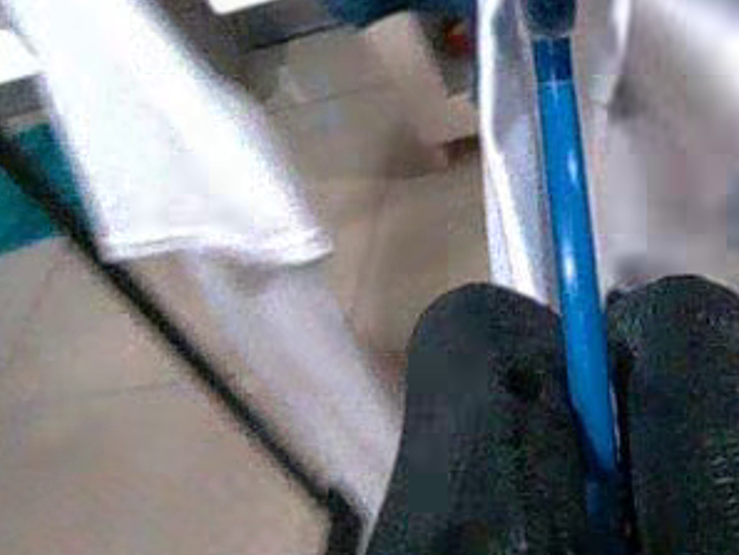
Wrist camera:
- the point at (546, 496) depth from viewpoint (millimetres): 65
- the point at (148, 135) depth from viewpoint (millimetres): 491
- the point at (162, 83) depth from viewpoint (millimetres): 480
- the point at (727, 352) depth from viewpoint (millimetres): 75
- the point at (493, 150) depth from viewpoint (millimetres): 131
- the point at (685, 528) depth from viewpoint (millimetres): 61
